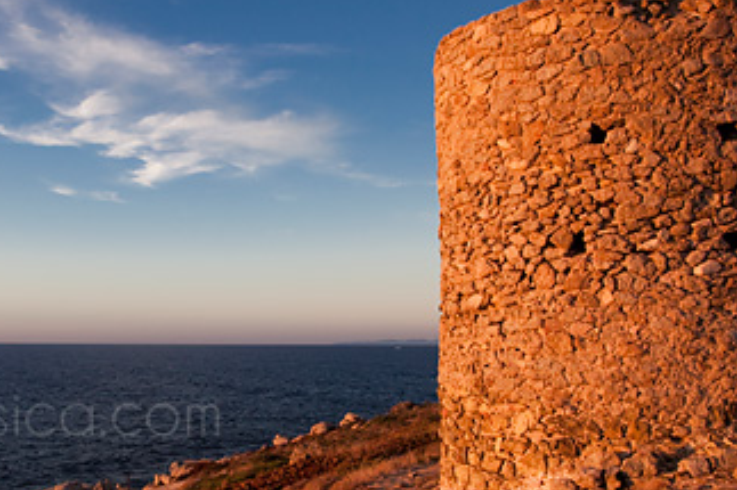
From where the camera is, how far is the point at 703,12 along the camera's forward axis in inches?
381

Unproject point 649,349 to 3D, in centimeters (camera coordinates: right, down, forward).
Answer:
(330, 137, 894)

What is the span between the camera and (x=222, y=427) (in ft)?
149

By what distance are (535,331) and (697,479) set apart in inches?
95.3

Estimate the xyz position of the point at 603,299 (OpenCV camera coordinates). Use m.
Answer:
(2.82, 0.76, 9.08)

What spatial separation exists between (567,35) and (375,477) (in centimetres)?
910

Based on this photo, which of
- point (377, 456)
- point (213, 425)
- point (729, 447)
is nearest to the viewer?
point (729, 447)

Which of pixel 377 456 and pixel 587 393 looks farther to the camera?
pixel 377 456

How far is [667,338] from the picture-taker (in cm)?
894

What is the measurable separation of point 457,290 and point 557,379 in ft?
6.19

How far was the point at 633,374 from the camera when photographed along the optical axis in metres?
8.94

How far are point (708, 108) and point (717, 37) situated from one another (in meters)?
0.92

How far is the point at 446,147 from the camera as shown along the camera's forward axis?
35.0 ft

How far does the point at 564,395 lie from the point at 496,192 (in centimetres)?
291

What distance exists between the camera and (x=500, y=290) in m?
9.65

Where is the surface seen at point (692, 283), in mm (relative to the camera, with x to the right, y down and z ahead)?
(3774, 549, 9034)

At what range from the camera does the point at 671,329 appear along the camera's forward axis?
8.95 metres

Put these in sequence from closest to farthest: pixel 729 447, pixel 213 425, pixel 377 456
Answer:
pixel 729 447, pixel 377 456, pixel 213 425

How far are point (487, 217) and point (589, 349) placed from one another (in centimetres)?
224

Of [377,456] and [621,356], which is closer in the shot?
[621,356]

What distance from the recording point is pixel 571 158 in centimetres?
950

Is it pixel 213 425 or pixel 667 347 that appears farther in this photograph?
pixel 213 425

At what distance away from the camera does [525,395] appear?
9.32 meters
